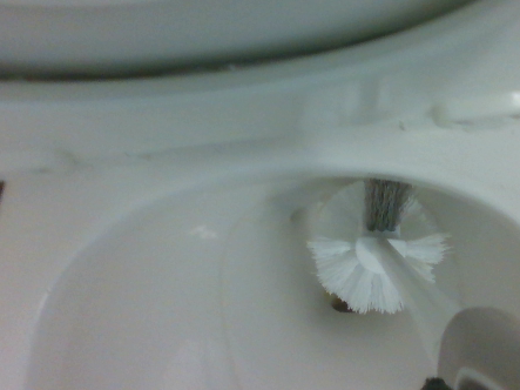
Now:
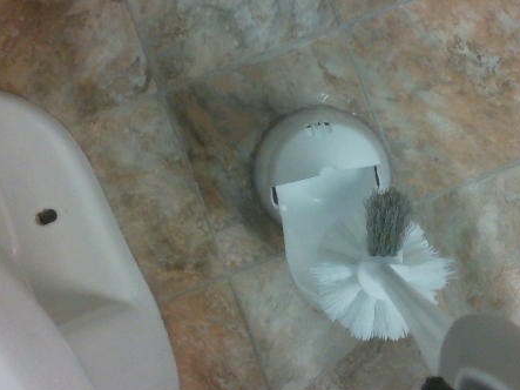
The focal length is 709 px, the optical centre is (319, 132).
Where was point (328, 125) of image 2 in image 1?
out of view
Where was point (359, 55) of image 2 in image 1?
out of view
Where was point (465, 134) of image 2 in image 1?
out of view
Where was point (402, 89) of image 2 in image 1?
out of view
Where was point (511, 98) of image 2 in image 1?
out of view
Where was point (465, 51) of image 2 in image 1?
out of view
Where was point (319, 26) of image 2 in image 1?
out of view
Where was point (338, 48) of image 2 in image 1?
out of view
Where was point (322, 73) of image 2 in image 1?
out of view
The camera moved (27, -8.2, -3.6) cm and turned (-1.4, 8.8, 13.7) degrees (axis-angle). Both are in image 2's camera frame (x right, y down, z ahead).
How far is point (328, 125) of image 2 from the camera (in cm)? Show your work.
In image 1: out of view, so can't triangulate
Depth ≈ 57.5 cm
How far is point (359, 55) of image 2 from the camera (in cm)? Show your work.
In image 1: out of view, so can't triangulate
Depth ≈ 73.2 cm
